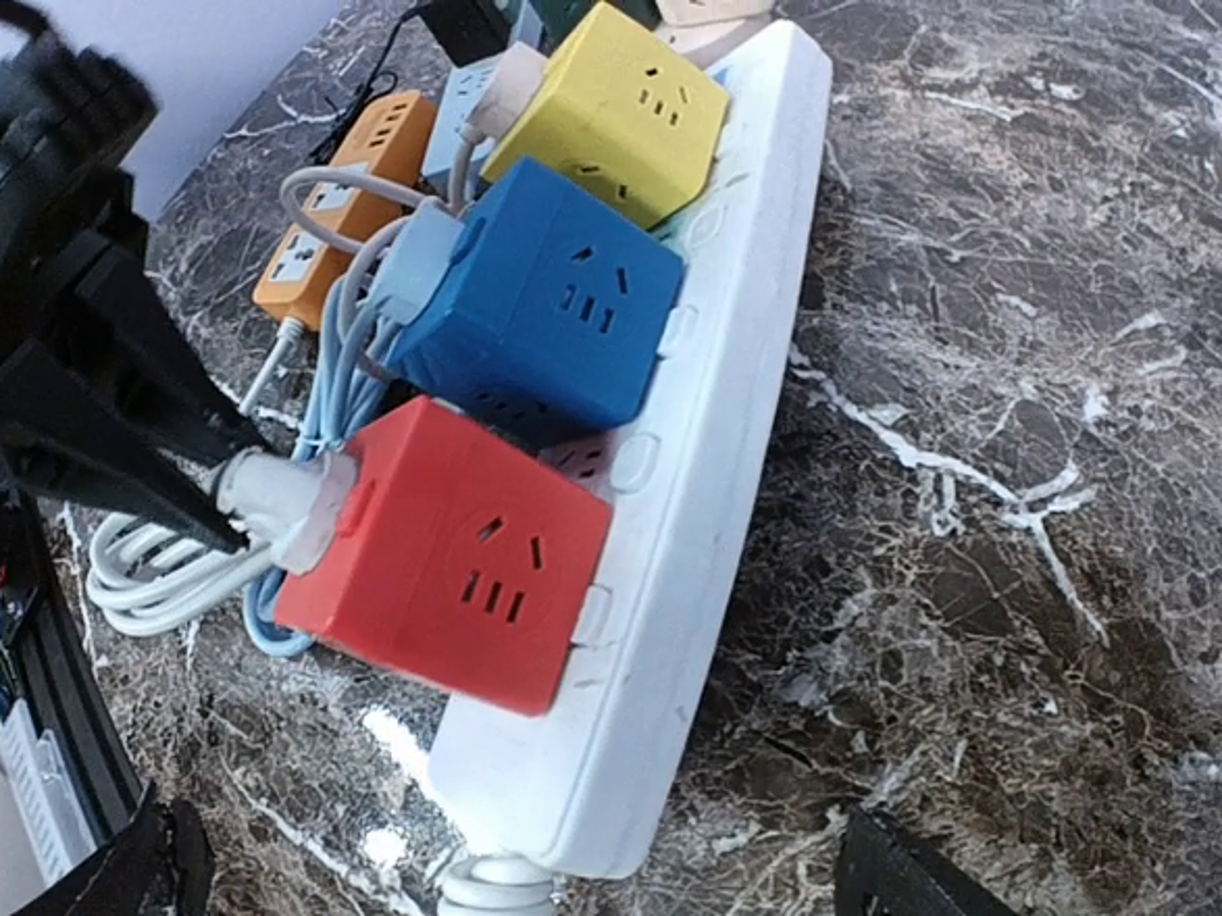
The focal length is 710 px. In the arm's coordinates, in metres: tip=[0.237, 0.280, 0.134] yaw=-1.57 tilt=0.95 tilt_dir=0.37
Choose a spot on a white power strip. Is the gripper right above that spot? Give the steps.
White power strip: pixel (567, 785)
Going straight down, the gripper lands at: (729, 820)
Gap right in the image: about -0.021 m
Gap up in the image: about 0.013 m
Image right, in the arm's axes = (cos(yaw), sin(yaw)) = (cos(-1.57), sin(-1.57)) = (0.001, -1.000)
Image up, in the arm's axes = (-sin(yaw), cos(yaw)) = (1.000, 0.001)
Move = gap right * image right + gap up * image up = -0.021 * (0.001, -1.000) + 0.013 * (1.000, 0.001) = (0.013, 0.021) m
Target = tip + move = (0.237, 0.280) + (0.013, 0.021) = (0.250, 0.301) m
Distance to move = sqrt(0.013^2 + 0.021^2) = 0.025 m
Lined up (within 0.02 m)? 0.025 >= 0.02, so no
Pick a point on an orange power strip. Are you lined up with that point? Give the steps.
Orange power strip: pixel (386, 140)
Going straight down, the gripper lands at: (729, 820)
Gap right in the image: about -0.143 m
Gap up in the image: about 0.349 m
Image right, in the arm's axes = (cos(yaw), sin(yaw)) = (cos(-1.57), sin(-1.57)) = (0.001, -1.000)
Image up, in the arm's axes = (-sin(yaw), cos(yaw)) = (1.000, 0.001)
Move = gap right * image right + gap up * image up = -0.143 * (0.001, -1.000) + 0.349 * (1.000, 0.001) = (0.349, 0.143) m
Target = tip + move = (0.237, 0.280) + (0.349, 0.143) = (0.586, 0.423) m
Distance to move = sqrt(0.349^2 + 0.143^2) = 0.377 m
Lined up (within 0.02 m)? 0.377 >= 0.02, so no
